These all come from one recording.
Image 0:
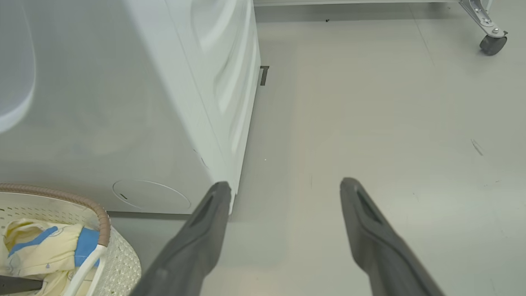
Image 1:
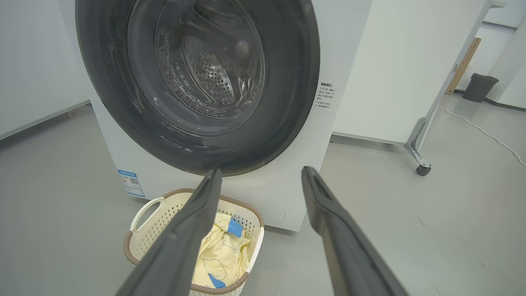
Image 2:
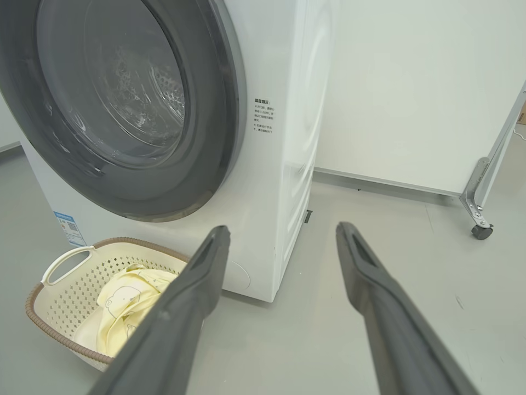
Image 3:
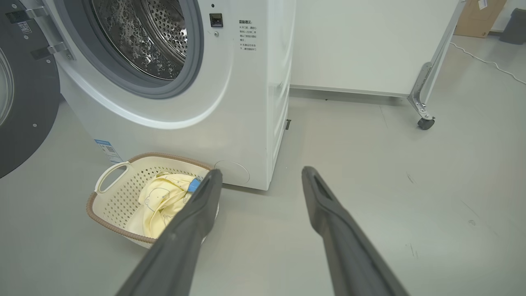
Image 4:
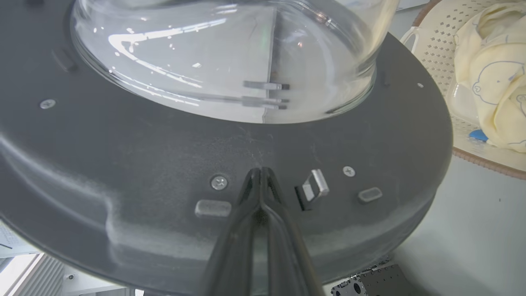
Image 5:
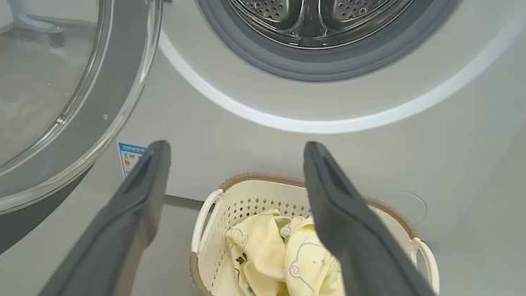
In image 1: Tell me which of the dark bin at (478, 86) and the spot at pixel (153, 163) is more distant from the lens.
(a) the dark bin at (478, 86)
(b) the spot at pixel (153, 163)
(a)
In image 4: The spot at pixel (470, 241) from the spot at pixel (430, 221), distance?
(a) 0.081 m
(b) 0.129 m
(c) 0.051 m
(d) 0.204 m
(a)
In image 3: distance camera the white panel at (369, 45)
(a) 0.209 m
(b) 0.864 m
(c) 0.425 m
(b)
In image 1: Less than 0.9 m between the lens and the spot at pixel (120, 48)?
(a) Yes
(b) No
(a)
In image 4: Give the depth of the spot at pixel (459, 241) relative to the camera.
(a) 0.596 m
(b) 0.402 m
(b)
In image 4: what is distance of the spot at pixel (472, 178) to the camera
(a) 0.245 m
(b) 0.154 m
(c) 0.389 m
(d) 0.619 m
(c)
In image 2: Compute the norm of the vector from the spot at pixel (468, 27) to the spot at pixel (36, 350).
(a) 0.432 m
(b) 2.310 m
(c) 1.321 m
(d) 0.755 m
(c)
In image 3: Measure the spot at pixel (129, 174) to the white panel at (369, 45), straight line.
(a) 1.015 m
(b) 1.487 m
(a)
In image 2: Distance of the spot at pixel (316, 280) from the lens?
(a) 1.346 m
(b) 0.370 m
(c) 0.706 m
(c)
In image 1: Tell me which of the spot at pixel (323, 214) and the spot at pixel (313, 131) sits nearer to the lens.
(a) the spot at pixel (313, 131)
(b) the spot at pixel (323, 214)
(b)
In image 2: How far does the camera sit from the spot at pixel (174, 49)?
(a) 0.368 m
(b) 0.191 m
(a)
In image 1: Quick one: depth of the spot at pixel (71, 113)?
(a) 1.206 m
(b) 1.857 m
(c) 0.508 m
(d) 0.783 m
(a)
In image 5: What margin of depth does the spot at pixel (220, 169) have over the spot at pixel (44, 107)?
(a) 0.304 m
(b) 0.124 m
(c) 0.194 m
(a)
